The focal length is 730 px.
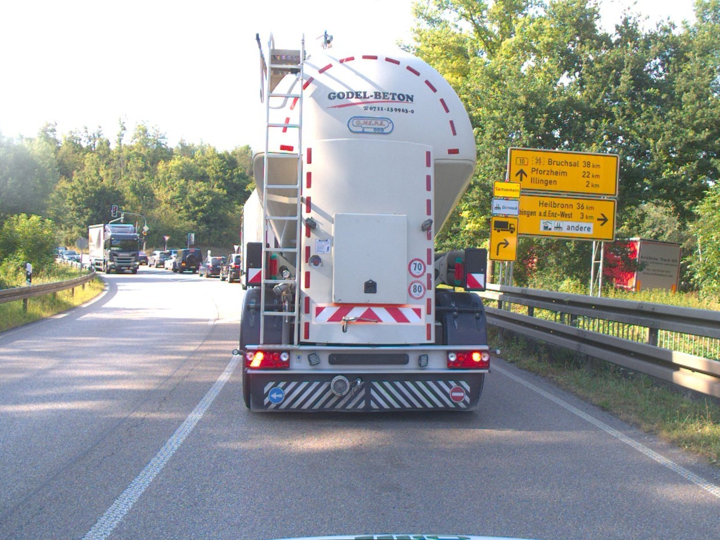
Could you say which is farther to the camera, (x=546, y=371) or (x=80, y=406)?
(x=546, y=371)

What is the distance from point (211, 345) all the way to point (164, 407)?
5.88 metres

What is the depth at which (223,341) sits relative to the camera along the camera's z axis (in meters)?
14.2

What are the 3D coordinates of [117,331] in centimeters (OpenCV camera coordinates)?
(-533, 130, 1610)

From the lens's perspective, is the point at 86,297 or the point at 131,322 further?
the point at 86,297

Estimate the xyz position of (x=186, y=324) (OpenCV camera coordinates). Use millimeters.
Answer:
(-4284, 1286, 18069)

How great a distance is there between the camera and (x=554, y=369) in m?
10.3

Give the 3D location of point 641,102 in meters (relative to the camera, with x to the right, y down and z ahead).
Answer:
(9.53, -5.42, 24.44)

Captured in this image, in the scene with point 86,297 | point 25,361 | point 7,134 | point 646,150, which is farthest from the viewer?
point 7,134

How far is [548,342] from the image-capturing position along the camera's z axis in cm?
1157

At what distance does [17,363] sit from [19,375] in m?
1.50

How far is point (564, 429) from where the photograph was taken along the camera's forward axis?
274 inches

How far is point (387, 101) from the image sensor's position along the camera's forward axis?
735 centimetres

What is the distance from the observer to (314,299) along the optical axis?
7.20 meters

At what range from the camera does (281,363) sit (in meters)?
6.98

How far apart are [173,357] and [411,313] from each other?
583cm

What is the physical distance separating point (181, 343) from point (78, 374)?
4.03 meters

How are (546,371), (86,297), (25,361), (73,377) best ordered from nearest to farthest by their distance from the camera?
(73,377) < (546,371) < (25,361) < (86,297)

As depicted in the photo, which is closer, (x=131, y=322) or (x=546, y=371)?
(x=546, y=371)

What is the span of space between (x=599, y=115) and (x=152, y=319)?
16.4m

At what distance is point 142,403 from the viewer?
310 inches

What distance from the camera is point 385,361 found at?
23.5 ft

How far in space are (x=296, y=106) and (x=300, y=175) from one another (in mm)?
740
